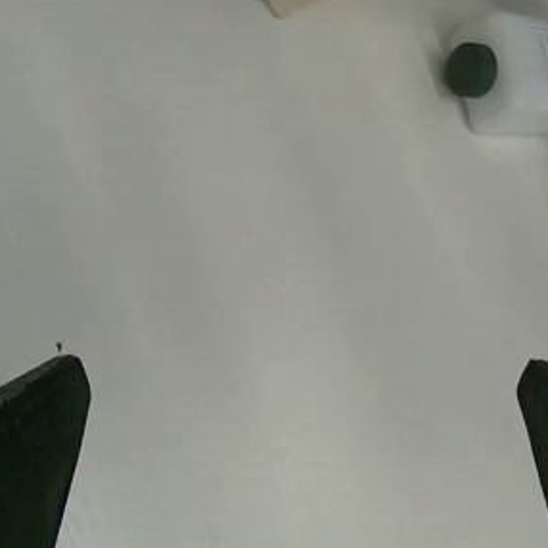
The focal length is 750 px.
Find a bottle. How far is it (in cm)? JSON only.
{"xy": [527, 75], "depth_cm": 50.0}
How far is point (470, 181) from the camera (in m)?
0.510
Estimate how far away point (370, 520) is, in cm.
39.9
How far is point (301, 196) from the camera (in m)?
0.428
